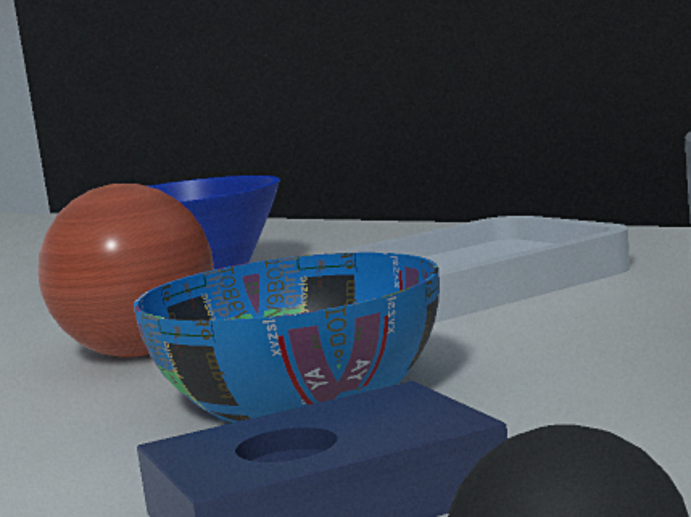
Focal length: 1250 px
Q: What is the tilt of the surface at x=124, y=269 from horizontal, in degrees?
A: 79
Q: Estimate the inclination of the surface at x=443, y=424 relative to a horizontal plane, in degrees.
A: 0
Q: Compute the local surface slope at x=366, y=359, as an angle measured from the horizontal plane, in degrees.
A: 66
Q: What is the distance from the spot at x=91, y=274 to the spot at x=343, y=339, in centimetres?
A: 13.4
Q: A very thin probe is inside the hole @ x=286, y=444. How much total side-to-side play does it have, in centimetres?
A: 2.5
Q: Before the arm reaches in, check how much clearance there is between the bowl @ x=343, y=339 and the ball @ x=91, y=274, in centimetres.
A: 2.8
